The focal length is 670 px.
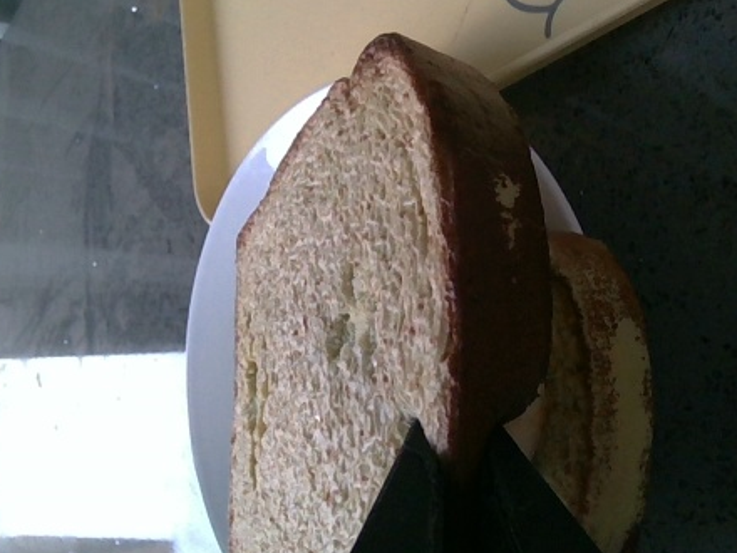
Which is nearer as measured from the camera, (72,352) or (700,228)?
(700,228)

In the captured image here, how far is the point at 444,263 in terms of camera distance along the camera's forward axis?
9.0 centimetres

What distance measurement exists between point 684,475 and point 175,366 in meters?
0.282

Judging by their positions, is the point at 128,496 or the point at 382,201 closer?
the point at 382,201

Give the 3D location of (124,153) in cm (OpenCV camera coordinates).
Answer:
(-16.3, -8.2, 45.6)

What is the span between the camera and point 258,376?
0.179 m

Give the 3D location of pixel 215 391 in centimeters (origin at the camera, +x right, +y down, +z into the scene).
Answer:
(-6.2, 4.7, 27.4)

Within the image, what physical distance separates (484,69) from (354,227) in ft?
0.376

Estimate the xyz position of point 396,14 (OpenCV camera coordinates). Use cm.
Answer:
(1.1, -9.9, 25.4)

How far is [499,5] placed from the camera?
21.3cm

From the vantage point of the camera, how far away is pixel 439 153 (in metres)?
0.095

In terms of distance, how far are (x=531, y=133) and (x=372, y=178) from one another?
101 millimetres

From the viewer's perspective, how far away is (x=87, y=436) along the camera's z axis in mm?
467

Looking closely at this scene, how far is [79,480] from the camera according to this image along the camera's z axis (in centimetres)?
47.5

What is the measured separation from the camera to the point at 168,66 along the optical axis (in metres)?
0.412

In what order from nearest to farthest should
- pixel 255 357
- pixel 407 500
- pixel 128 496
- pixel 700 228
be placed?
pixel 407 500, pixel 700 228, pixel 255 357, pixel 128 496

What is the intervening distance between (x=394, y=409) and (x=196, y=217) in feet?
0.940

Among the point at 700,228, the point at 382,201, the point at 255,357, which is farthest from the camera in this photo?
the point at 255,357

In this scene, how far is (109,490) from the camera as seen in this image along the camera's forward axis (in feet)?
1.418

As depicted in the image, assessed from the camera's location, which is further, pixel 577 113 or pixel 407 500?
pixel 577 113

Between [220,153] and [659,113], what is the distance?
0.230 metres

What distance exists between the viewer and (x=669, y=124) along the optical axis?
169 mm

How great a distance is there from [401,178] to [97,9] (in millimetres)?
495
